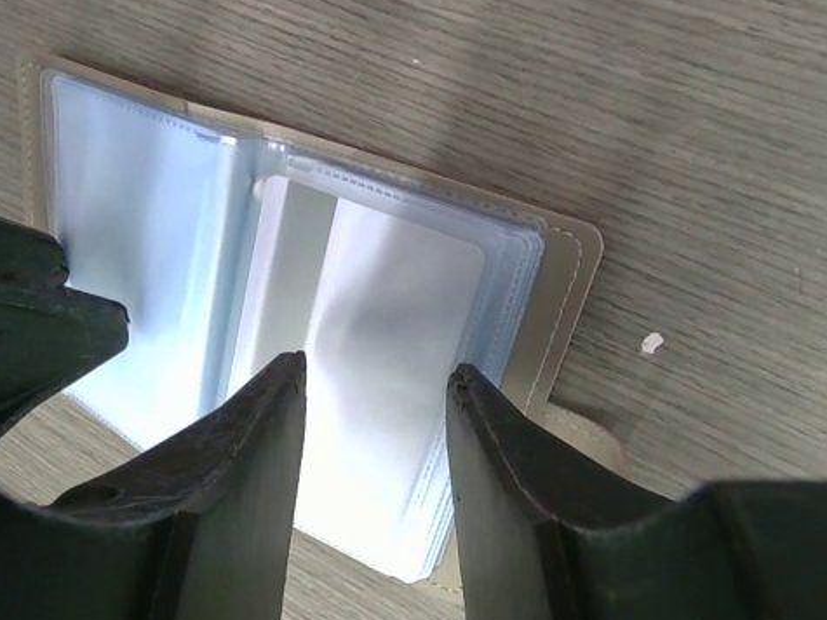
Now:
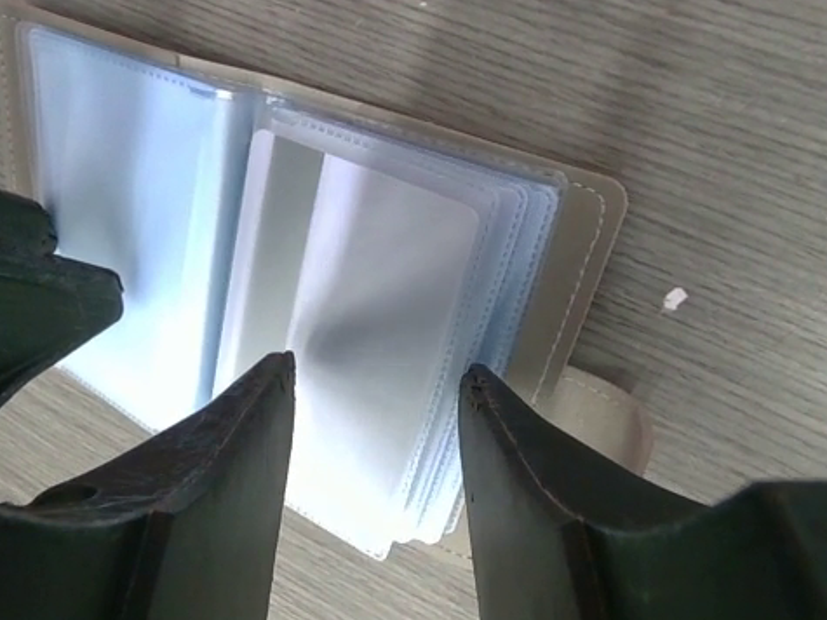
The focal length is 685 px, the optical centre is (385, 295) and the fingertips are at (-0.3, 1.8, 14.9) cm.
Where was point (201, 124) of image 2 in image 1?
[206, 167]
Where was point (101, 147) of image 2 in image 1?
[115, 187]
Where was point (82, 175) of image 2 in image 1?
[96, 212]
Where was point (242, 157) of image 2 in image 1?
[244, 199]
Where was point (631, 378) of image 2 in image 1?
[611, 419]
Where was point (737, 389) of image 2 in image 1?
[713, 432]
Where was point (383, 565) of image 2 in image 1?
[373, 598]
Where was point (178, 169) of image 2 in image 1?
[184, 209]
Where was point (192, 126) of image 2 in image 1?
[198, 169]
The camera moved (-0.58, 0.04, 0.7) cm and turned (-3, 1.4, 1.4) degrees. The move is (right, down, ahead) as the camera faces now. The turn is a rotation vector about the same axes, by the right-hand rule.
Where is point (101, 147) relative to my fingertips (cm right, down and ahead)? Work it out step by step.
Match in image 1: (115, 187)
Lens distortion: small
With the camera's turn undone = (115, 187) rotated by (3, -1.4, -1.4) degrees = (90, 156)
Disparity in x = 90 - 101 = -11 px
Pixels from centre = 90 - 385 = -295 px
Depth = (focal length × move right - pixels from centre × move ahead) / disparity = (685 × (-0.58) - (-295) × 0.7) / (-11) = (-397.3 - (-206.5)) / (-11) = -190.8 / (-11) = 17.3 cm
Right of the camera = (x - centre x) × depth / focal length = (101 - 385) × 17.3 / 685 = -7.2 cm
Down from the camera = (y - centre y) × depth / focal length = (147 - 295) × 17.3 / 685 = -3.7 cm
Offset = (right, down, depth) - fingertips = (-7.2, -3.7, 17.3) - (-0.3, 1.8, 14.9) = (-6.9, -5.5, 2.4) cm
Would closing now pinch that exact spot? no
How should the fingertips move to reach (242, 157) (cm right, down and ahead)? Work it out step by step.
Match in image 1: (244, 199)
Lens distortion: small
With the camera's turn undone = (244, 199) rotated by (3, -1.4, -1.4) degrees = (222, 165)
Disparity in x = 222 - 242 = -20 px
Pixels from centre = 222 - 385 = -163 px
Depth = (focal length × move right - pixels from centre × move ahead) / disparity = (685 × (-0.58) - (-163) × 0.7) / (-20) = (-397.3 - (-114.1)) / (-20) = -283.2 / (-20) = 14.2 cm
Right of the camera = (x - centre x) × depth / focal length = (242 - 385) × 14.2 / 685 = -3.0 cm
Down from the camera = (y - centre y) × depth / focal length = (157 - 295) × 14.2 / 685 = -2.9 cm
Offset = (right, down, depth) - fingertips = (-3.0, -2.9, 14.2) - (-0.3, 1.8, 14.9) = (-2.7, -4.7, -0.7) cm
Would closing now pinch that exact spot? no
